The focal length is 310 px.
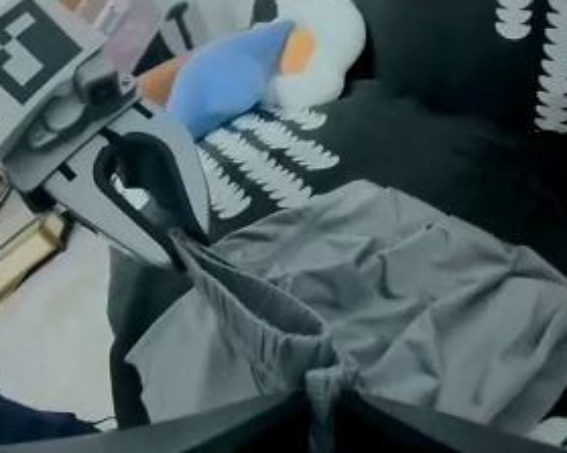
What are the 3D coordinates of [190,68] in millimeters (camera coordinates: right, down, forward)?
(-203, -334, 616)

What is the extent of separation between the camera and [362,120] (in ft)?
1.539

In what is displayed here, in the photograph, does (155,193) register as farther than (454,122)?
No

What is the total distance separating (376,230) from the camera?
0.253 m

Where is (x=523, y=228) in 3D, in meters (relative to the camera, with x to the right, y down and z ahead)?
(0.199, -0.001, 0.210)

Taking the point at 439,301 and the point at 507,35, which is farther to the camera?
the point at 507,35

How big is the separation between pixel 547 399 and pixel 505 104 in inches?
14.24

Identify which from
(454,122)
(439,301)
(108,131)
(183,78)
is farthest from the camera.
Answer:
(183,78)

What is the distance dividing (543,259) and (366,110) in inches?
15.00

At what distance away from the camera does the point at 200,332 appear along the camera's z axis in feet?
0.824

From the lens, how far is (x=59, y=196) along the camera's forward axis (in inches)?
6.84

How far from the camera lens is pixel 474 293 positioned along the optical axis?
16.1 cm

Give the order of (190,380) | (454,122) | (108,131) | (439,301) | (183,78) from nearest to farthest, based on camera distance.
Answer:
1. (439,301)
2. (108,131)
3. (190,380)
4. (454,122)
5. (183,78)

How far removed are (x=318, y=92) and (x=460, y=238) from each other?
0.446 metres

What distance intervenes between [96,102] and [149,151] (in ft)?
0.161

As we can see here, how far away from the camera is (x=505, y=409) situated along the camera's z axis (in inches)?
4.75

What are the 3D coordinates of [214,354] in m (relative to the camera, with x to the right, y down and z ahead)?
(-0.056, 0.099, 0.230)

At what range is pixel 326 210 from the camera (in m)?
0.284

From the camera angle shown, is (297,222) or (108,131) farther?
(297,222)

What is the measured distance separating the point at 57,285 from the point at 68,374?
0.570 m

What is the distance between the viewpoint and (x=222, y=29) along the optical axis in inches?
58.53

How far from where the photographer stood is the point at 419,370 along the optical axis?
0.470ft

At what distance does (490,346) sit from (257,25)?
41.52 inches
